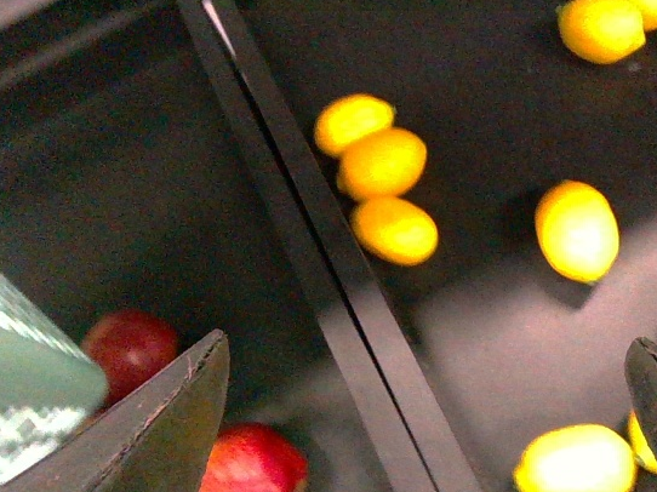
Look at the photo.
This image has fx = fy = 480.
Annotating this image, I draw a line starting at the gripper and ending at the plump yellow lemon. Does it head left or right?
right
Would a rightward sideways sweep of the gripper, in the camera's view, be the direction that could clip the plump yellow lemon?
yes
